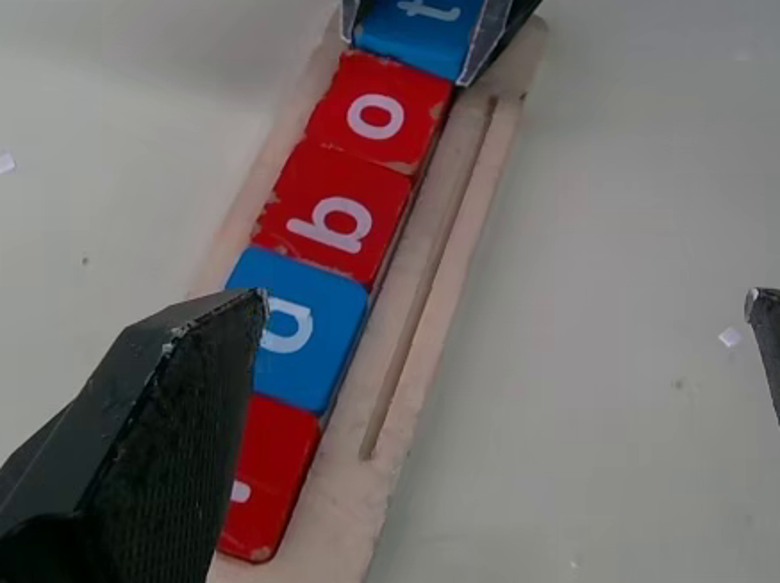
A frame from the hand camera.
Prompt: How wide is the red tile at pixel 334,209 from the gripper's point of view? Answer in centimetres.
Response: roughly 3.1 centimetres

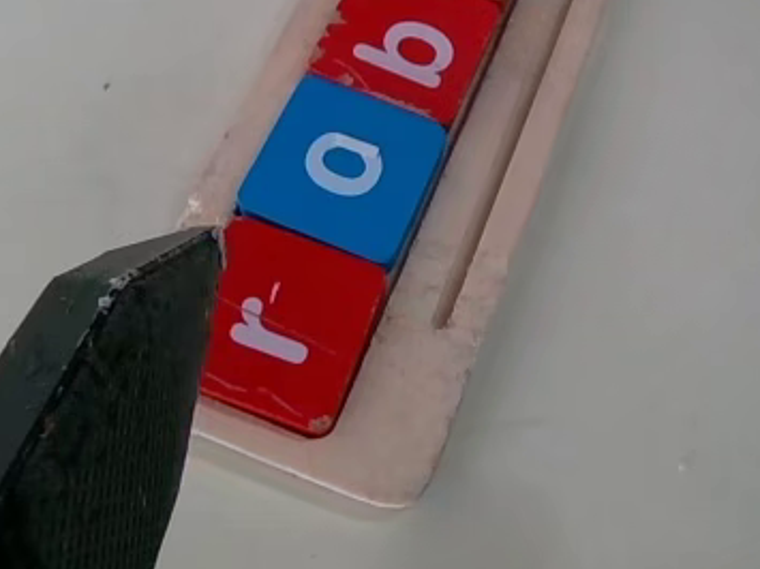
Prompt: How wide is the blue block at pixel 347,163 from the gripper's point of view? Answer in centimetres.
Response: roughly 3.2 centimetres

